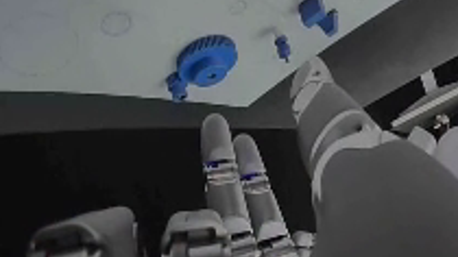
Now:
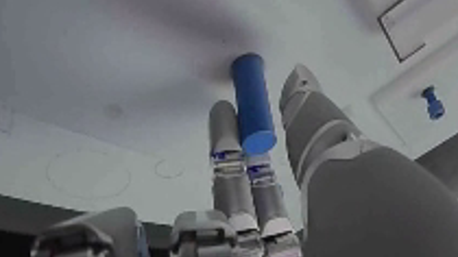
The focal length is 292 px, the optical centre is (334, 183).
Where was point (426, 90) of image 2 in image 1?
out of view
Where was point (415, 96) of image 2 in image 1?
out of view
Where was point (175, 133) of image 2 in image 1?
out of view
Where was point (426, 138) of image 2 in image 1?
out of view
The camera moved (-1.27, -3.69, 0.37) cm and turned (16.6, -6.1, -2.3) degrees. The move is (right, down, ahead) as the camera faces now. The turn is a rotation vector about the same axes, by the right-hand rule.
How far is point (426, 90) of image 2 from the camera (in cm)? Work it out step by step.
Match in image 1: out of view, so can't triangulate
Depth ~ 22.6 cm
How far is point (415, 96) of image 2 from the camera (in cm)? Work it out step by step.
Match in image 1: out of view, so can't triangulate
Depth ~ 23.3 cm
